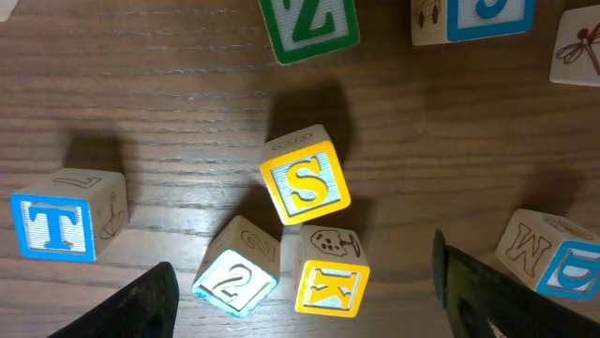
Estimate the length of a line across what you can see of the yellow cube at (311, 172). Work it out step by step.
Actual size ≈ 3.0 cm
Opposite edges: (268, 188), (339, 163)
Size in the image = √((339 - 268)² + (188 - 163)²) = 75 px
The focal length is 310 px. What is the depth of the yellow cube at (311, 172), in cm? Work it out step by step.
Distance from the camera = focal length · actual size / size in the image = 310 · 3.0 / 75 = 12.4 cm
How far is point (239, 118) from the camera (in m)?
0.141
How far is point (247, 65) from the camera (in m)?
0.133
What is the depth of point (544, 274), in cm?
14.2
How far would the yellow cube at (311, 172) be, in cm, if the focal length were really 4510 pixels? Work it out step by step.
Distance from the camera = focal length · actual size / size in the image = 4510 · 3.0 / 75 = 180.4 cm
